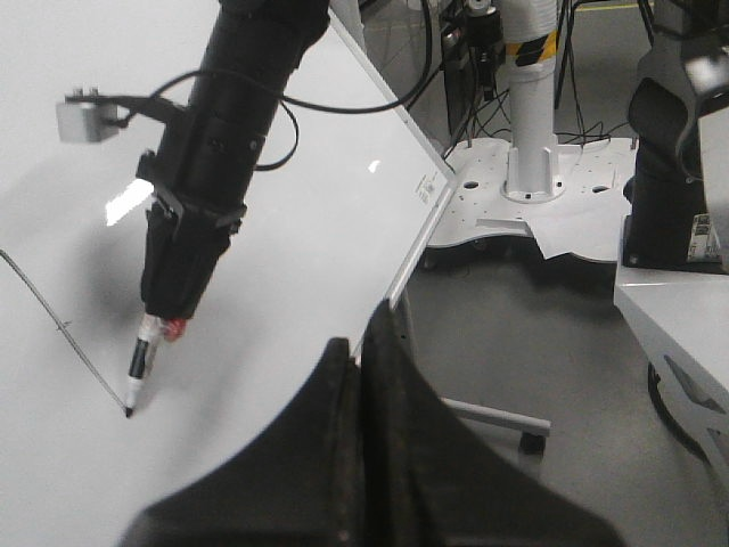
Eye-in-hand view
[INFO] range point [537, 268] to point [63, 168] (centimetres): 155.6
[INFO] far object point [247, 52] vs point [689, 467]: point [689, 467]
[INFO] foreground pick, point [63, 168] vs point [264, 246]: point [63, 168]
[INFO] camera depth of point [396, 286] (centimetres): 66.8
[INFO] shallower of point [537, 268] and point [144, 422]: point [144, 422]
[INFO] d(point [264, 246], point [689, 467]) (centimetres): 109.8
